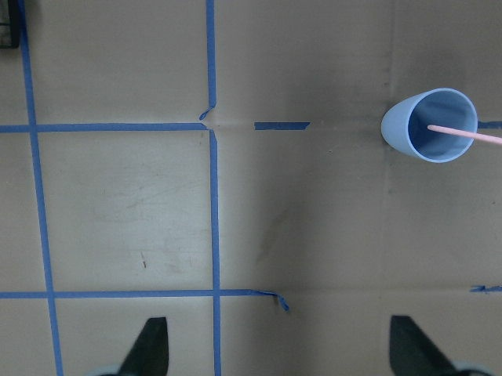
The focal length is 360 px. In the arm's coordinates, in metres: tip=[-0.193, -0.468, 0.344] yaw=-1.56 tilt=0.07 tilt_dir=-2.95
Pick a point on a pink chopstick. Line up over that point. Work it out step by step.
Pink chopstick: pixel (443, 129)
Spot straight below the gripper: (258, 187)
Error right in the picture ~ 0.204 m
Error up in the picture ~ 0.079 m
Picture right, in the arm's axes = (cos(yaw), sin(yaw)) = (cos(-1.56), sin(-1.56)) = (0.011, -1.000)
Picture up, in the arm's axes = (-sin(yaw), cos(yaw)) = (1.000, 0.011)
Move = error right * picture right + error up * picture up = 0.204 * (0.011, -1.000) + 0.079 * (1.000, 0.011) = (0.081, -0.203) m
Target = tip + move = (-0.193, -0.468) + (0.081, -0.203) = (-0.112, -0.671) m
Distance to move = sqrt(0.081**2 + (-0.203)**2) = 0.219 m
Lined up before the move (within 0.02 m)? 0.219 >= 0.02, so no
